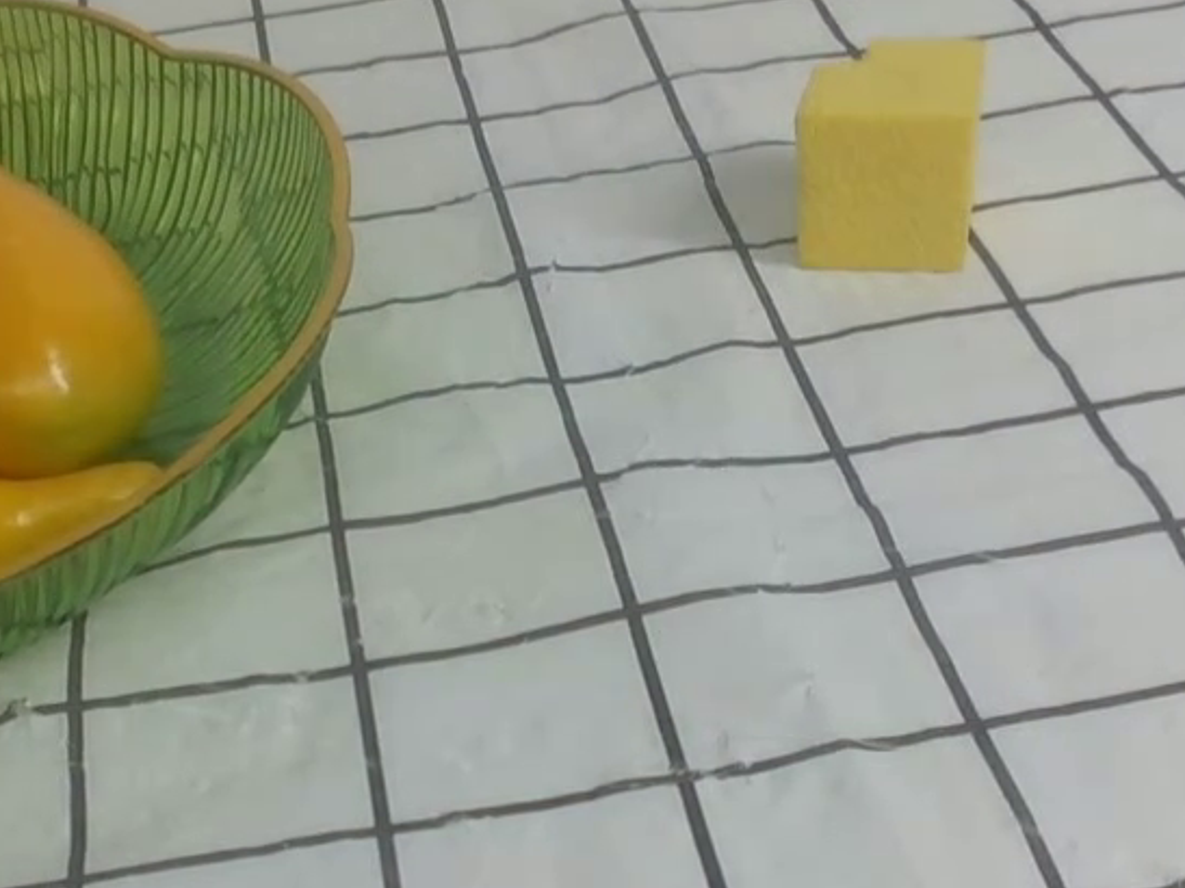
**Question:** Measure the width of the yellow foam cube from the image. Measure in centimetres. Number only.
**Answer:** 3.5

